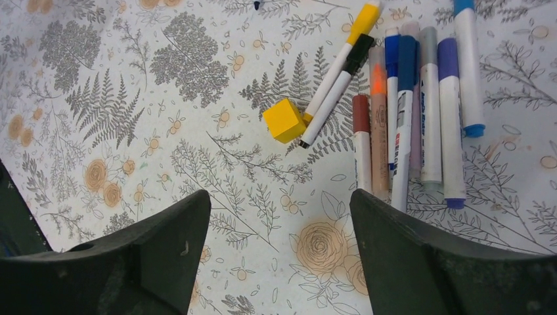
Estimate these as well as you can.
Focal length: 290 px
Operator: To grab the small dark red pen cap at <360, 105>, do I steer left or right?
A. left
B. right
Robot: B. right
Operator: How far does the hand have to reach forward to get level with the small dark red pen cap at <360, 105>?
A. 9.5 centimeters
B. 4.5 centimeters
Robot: A. 9.5 centimeters
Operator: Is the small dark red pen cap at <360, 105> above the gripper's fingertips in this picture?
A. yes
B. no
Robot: A. yes
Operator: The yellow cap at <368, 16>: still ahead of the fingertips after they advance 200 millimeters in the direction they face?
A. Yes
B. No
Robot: B. No
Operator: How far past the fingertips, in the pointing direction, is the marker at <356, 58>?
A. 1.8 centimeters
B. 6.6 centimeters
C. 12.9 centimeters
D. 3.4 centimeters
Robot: C. 12.9 centimeters
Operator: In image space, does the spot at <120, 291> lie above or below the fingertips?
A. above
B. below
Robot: B. below
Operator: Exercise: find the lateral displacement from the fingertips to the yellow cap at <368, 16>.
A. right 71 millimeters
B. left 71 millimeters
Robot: A. right 71 millimeters
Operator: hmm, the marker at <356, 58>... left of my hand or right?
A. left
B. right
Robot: B. right
